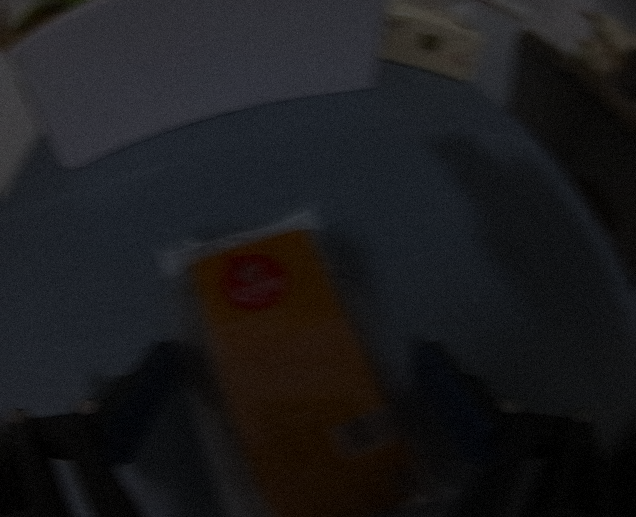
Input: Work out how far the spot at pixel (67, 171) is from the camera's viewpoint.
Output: about 6.5 in
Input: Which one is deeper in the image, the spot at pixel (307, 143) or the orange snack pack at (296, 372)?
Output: the spot at pixel (307, 143)
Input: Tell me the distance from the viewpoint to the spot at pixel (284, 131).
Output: about 7.7 in
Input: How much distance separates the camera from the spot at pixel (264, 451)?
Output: about 3.3 in
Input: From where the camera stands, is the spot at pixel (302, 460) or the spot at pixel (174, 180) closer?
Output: the spot at pixel (302, 460)
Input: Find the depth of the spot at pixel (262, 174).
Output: about 6.7 in
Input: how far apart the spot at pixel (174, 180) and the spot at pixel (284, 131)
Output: about 3.3 in
